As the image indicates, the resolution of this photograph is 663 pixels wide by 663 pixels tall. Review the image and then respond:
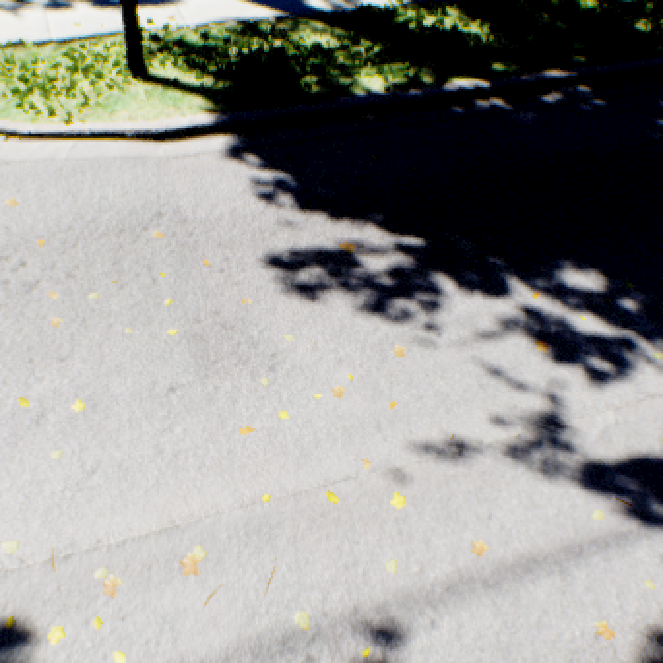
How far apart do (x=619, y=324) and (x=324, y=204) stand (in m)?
2.91

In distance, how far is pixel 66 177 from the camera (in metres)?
6.15

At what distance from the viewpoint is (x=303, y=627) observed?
363 cm

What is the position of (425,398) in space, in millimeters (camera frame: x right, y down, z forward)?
(715, 555, 4961)

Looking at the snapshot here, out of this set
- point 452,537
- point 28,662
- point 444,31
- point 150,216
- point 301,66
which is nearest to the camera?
point 28,662

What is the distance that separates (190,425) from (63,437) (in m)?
0.93

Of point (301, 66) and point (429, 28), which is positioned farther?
point (429, 28)

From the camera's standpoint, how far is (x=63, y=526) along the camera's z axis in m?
3.82

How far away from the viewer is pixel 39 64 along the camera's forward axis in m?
7.28

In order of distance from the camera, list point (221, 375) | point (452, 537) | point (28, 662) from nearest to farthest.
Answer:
point (28, 662) → point (452, 537) → point (221, 375)

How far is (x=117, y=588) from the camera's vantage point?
3.61 m

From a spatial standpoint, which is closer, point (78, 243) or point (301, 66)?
point (78, 243)

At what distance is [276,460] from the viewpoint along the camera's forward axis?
14.4ft

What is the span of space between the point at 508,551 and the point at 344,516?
3.69ft

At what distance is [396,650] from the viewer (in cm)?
365

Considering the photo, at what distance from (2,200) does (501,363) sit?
481 centimetres

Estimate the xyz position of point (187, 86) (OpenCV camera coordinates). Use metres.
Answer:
(-1.69, -2.74, 7.33)

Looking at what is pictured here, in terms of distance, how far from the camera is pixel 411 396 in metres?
4.95

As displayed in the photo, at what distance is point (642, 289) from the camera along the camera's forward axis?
6.14m

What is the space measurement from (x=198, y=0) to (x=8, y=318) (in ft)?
19.0

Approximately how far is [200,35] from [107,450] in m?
5.87

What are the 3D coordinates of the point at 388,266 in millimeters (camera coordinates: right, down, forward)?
(492, -556, 5925)
